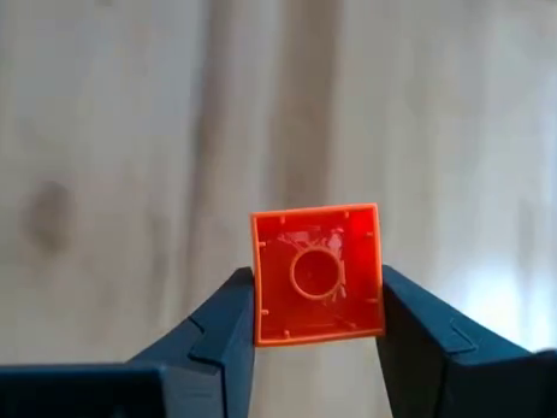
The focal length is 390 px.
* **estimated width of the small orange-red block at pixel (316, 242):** 30 millimetres
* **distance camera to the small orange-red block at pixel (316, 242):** 95 millimetres
